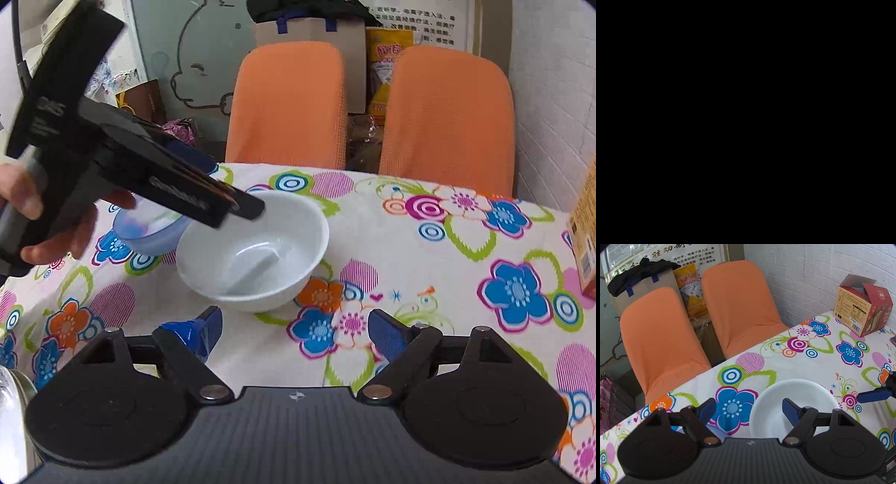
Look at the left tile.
Question: Depth-wise, the white ceramic bowl at pixel (252,249) or the desk at pixel (428,268): which comes first?
Answer: The desk

Question: I'm trying to figure out if pixel (459,239) or pixel (315,265) is closer to the camera. Which?
Answer: Pixel (315,265)

Question: Is pixel (259,459) further back in the scene than pixel (268,92)? Write 1 for yes and 0 for no.
Answer: 0

Question: Pixel (222,157) or pixel (402,207), which one's closer?
Answer: Pixel (402,207)

Question: How far back from the lens is pixel (184,242), in inches?
Answer: Approximately 8.2 in

